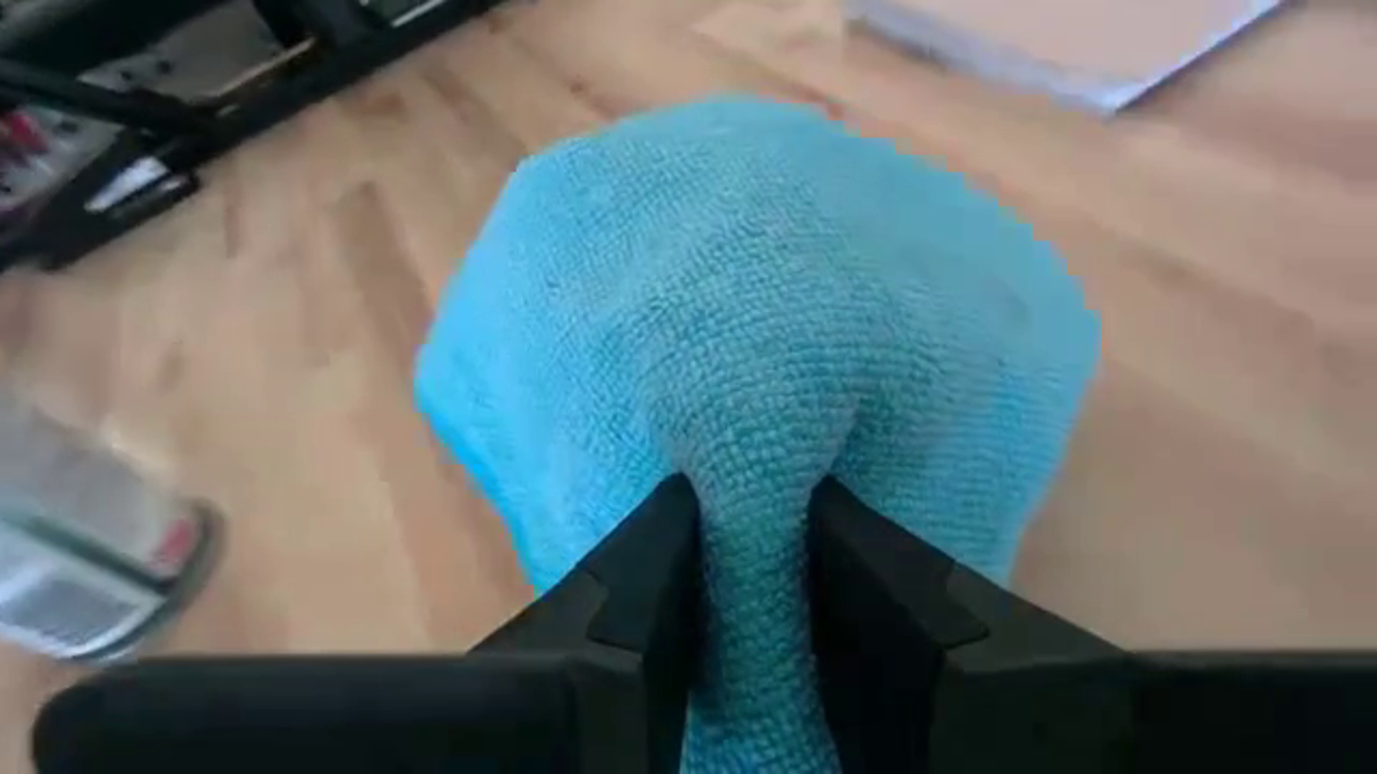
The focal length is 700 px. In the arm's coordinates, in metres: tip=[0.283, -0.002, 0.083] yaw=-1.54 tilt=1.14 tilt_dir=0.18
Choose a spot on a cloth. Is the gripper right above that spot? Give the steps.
Cloth: pixel (751, 506)
Spot straight below the gripper: (756, 504)
Offset right in the image ≈ 0.002 m
Offset up in the image ≈ -0.009 m
Image right, in the arm's axes = (cos(yaw), sin(yaw)) = (cos(-1.54), sin(-1.54)) = (0.031, -1.000)
Image up, in the arm's axes = (-sin(yaw), cos(yaw)) = (1.000, 0.031)
Move = offset right * image right + offset up * image up = 0.002 * (0.031, -1.000) + (-0.009) * (1.000, 0.031) = (-0.009, -0.002) m
Goal = tip + move = (0.283, -0.002) + (-0.009, -0.002) = (0.274, -0.004) m
Length of the move = sqrt((-0.009)^2 + (-0.002)^2) = 0.009 m
Lined up (within 0.02 m)? 0.009 < 0.02, so yes
